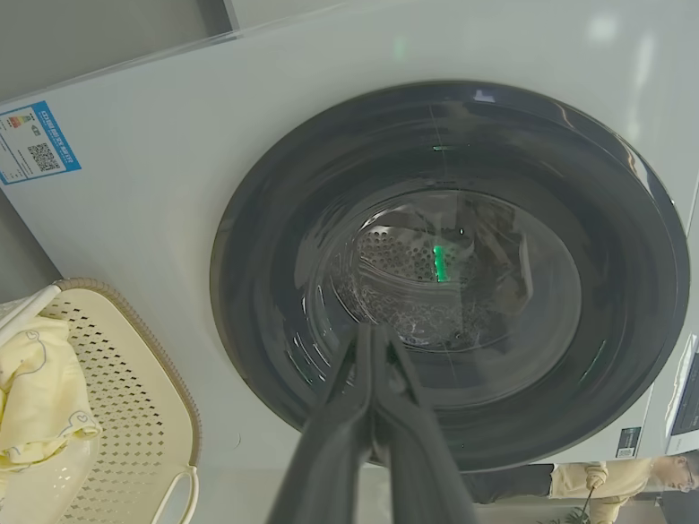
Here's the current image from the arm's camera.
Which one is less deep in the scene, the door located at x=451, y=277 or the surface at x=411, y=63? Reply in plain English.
The surface at x=411, y=63 is nearer the lens.
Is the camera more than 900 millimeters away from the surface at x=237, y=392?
no
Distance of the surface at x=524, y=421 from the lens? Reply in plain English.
It's about 503 millimeters away.
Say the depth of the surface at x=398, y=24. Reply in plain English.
The surface at x=398, y=24 sits about 349 millimeters away.
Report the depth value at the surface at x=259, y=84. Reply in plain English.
Estimated at 380 millimeters.
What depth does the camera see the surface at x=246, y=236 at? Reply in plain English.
Approximately 421 millimeters.
